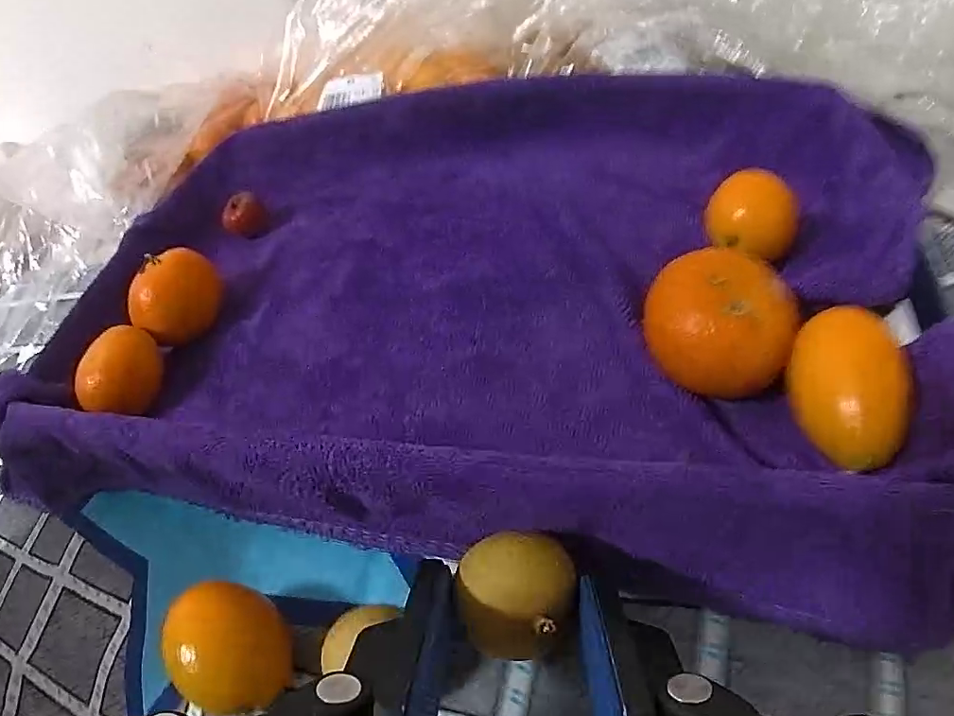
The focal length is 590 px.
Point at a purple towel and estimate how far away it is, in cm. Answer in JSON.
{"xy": [425, 369], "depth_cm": 18.3}
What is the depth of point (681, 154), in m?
0.227
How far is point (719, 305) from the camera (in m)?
0.137
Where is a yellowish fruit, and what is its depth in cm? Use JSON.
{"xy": [514, 582], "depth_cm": 10.9}
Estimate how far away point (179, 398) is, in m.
0.203
